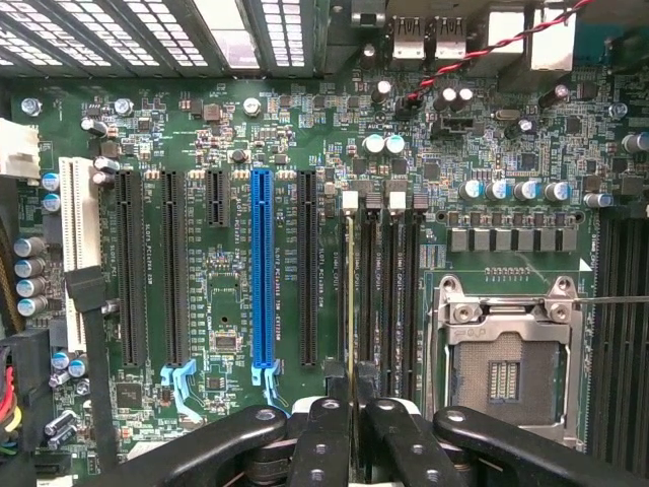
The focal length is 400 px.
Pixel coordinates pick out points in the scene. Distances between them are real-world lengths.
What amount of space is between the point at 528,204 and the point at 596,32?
7.8 cm

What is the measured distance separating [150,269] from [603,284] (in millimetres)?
213

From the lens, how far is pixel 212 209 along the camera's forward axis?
17.6cm

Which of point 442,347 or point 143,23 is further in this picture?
point 442,347

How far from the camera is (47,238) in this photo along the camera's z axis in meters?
0.18

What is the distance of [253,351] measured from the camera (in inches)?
7.19

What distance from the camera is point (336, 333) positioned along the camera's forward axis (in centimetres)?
19.0

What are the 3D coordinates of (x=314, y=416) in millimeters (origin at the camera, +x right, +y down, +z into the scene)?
(-2, 42, 100)

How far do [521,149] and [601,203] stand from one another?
43 mm

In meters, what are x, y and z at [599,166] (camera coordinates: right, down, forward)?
(0.130, -0.038, 0.185)

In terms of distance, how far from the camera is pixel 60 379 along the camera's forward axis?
0.585 feet

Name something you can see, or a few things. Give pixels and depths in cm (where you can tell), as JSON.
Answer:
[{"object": "open CPU socket", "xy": [505, 370], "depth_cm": 19.1}, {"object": "motherboard", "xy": [224, 133], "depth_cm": 18.2}, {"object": "ram", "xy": [352, 304]}]

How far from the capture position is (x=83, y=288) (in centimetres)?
16.5

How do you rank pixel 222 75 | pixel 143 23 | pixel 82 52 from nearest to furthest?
pixel 143 23 < pixel 82 52 < pixel 222 75

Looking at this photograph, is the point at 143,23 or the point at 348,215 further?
the point at 348,215

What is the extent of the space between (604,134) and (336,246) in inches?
5.38

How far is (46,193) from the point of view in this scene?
18.3 cm

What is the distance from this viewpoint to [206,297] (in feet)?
0.62
